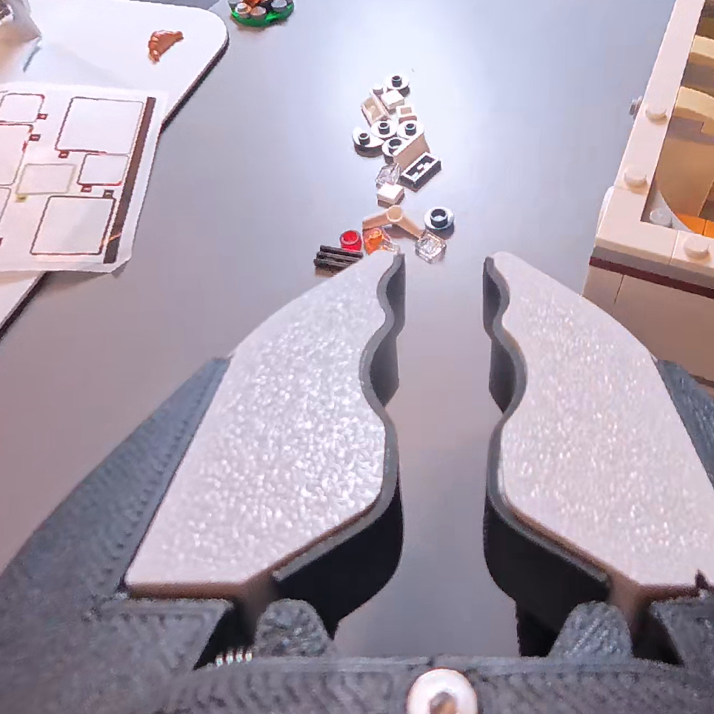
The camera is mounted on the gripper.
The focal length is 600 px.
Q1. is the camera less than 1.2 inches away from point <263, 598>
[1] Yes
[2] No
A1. 2

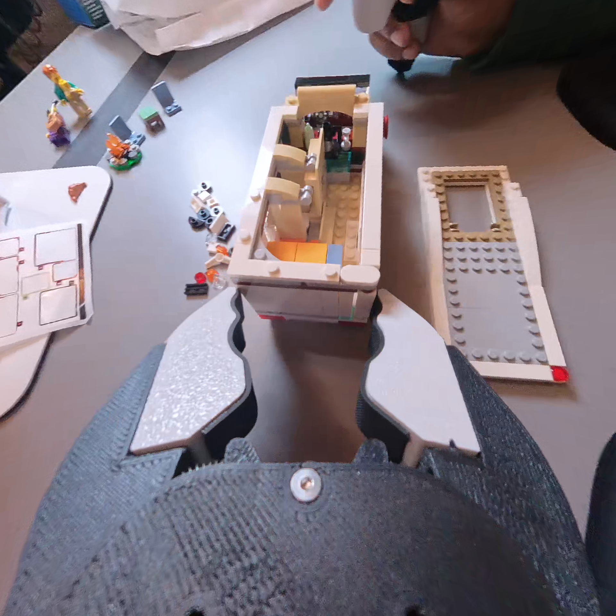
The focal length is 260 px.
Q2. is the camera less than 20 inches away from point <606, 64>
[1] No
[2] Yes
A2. 2

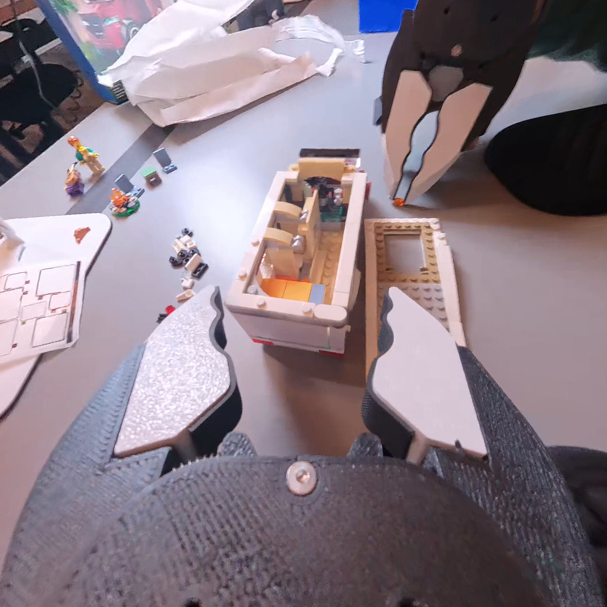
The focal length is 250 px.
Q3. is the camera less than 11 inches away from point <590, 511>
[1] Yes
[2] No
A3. 1

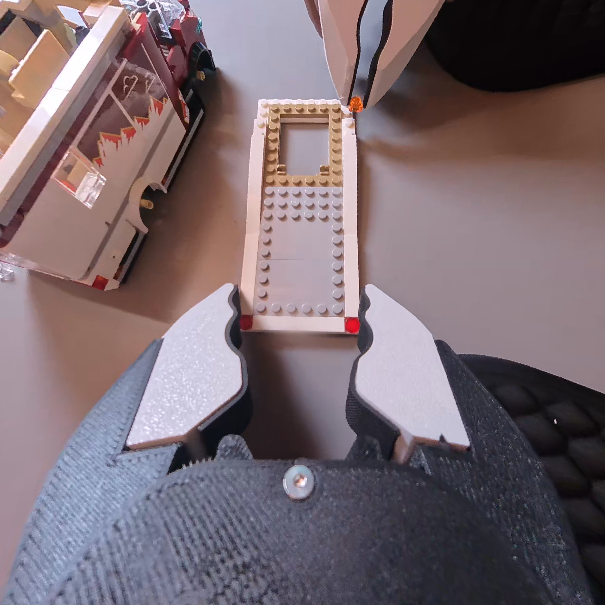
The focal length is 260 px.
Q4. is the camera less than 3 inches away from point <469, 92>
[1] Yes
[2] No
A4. 2

